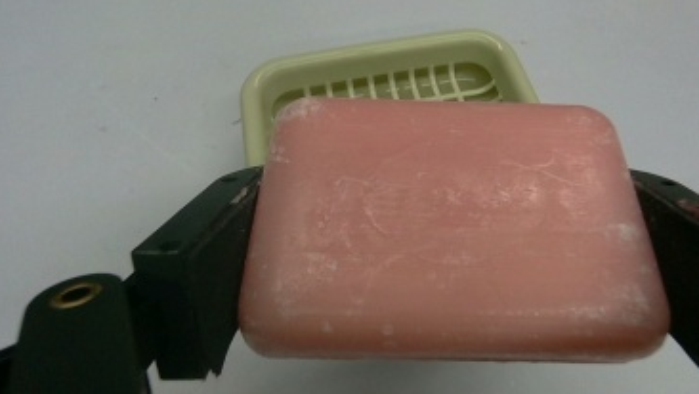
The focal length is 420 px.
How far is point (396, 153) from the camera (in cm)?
8.0
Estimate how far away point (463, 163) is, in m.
0.080
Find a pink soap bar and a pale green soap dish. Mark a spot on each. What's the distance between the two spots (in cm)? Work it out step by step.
Pink soap bar: at (451, 245), depth ≈ 7.2 cm
Pale green soap dish: at (451, 65), depth ≈ 19.7 cm
Gap across the image ≈ 6.3 cm
Depth gap = 19.7 - 7.2 = 12.5 cm
Straight-line distance = √(gap across the image² + depth gap²) = √(6.3² + 12.5²) = 14.0 cm
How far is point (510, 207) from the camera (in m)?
0.076
